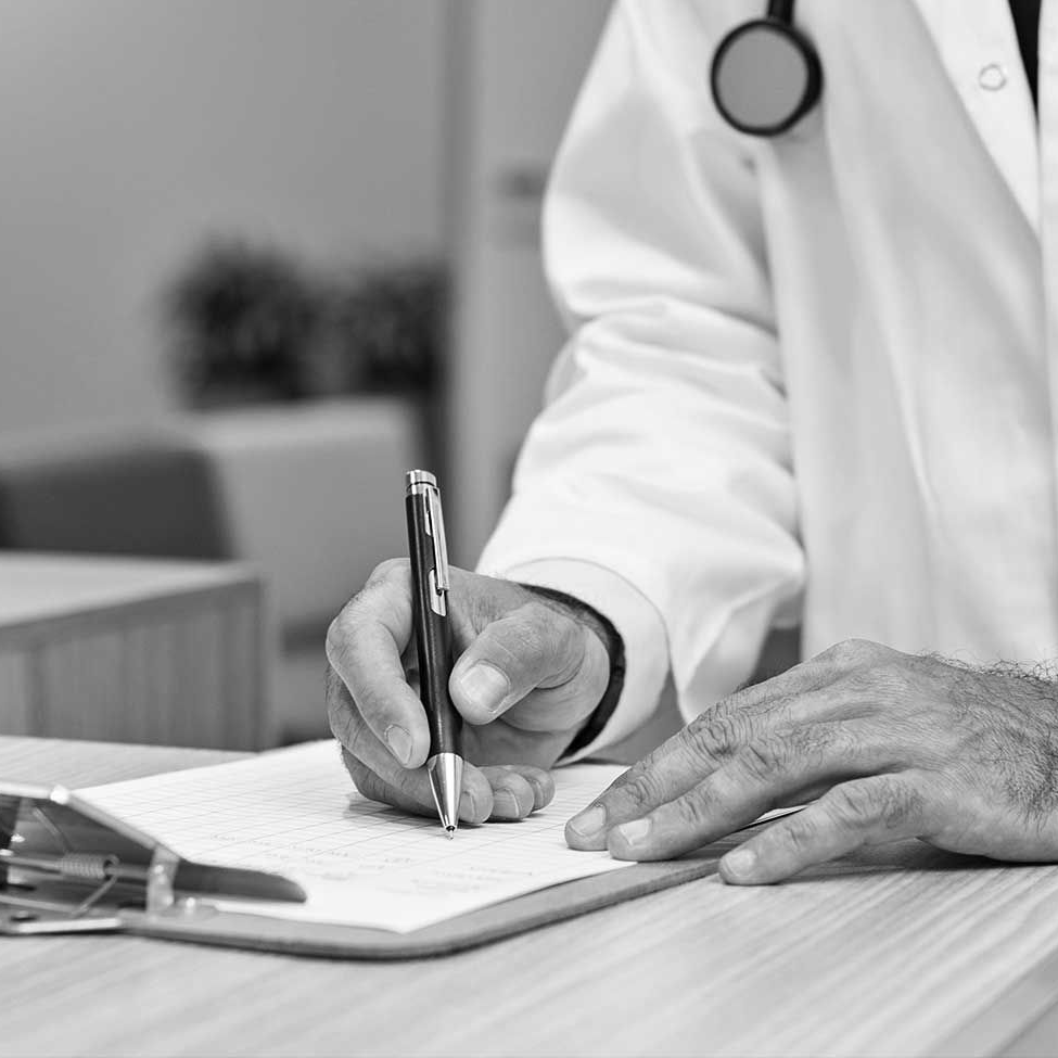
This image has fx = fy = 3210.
**How do the pen seen at (435, 639) and the clipboard seen at (168, 890) compare, which is closer to the camera?**
clipboard

**What's the actual width across the pen seen at (435, 639) (centimetres)?**
1.2

**What is the real-world size of the pen seen at (435, 639) at its longest (centimetres)?**
14.3

